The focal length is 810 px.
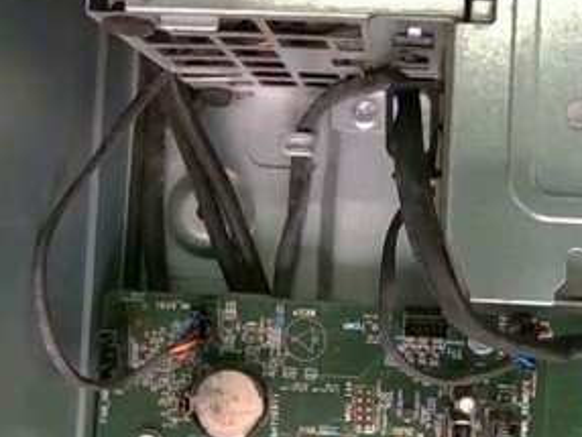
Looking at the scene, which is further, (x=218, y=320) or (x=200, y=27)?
(x=218, y=320)

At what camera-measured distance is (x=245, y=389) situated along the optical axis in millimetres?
230

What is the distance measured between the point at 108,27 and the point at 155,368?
109mm

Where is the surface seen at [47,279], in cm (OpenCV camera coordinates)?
(-6.1, 1.5, 20.8)

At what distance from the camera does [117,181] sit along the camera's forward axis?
249mm

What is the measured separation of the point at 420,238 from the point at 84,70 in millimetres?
116

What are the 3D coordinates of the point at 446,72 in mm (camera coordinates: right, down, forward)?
(31, -29, 157)

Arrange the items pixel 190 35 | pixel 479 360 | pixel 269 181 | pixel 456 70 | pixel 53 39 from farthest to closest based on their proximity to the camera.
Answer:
pixel 269 181
pixel 479 360
pixel 53 39
pixel 190 35
pixel 456 70

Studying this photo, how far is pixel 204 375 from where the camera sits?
0.231 metres

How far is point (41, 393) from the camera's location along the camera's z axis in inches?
8.30

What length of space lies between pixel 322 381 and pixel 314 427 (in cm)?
1.4

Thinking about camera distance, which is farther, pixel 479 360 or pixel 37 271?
pixel 479 360

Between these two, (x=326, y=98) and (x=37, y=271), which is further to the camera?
(x=326, y=98)

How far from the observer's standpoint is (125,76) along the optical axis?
0.241 meters

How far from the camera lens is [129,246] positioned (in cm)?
25.3

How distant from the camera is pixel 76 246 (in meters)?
0.225

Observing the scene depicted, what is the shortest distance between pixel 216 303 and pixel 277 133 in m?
0.057

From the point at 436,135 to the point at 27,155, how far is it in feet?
0.319

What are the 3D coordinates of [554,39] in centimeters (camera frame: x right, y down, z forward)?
(4.9, -3.3, 14.6)

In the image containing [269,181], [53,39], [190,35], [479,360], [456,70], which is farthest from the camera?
[269,181]

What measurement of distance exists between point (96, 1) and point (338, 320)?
0.114 meters

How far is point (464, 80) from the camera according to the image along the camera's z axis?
0.148 meters

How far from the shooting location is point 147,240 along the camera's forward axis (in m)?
0.255
